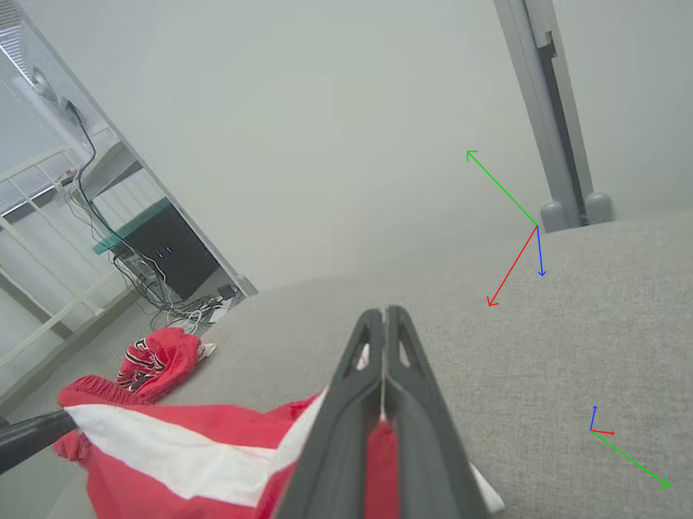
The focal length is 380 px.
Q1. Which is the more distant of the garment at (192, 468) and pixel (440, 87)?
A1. pixel (440, 87)

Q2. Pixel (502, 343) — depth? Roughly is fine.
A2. around 275 mm

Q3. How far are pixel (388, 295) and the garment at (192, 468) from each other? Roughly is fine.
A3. around 290 mm

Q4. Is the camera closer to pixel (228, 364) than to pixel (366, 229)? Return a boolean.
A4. true

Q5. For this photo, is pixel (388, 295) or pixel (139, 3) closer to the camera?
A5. pixel (388, 295)

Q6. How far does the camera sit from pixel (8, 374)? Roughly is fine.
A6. around 2284 mm

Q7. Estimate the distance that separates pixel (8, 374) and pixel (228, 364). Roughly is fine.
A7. around 2626 mm

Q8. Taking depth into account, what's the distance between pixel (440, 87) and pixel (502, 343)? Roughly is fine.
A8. around 491 mm

